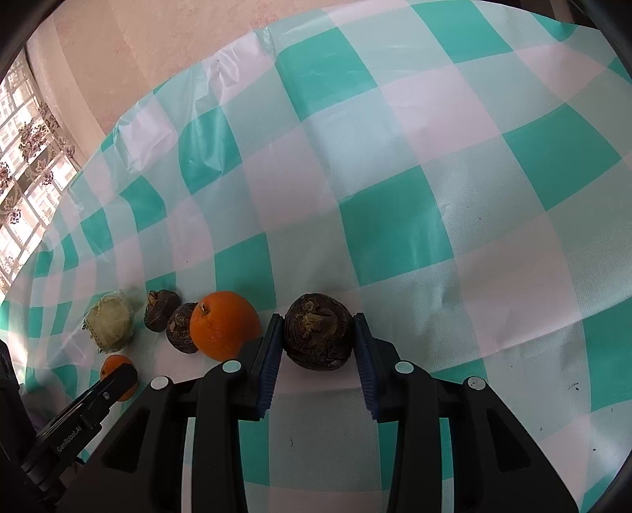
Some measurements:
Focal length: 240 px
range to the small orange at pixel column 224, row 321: 5 inches
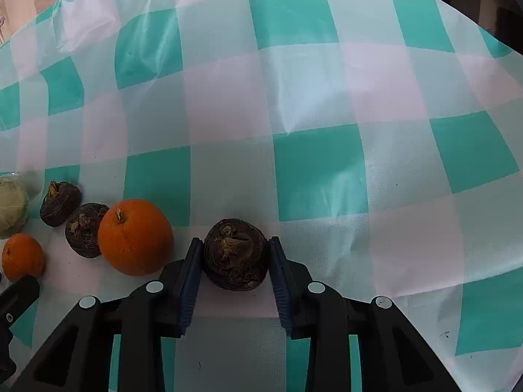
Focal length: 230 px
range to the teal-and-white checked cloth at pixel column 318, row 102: 5 inches
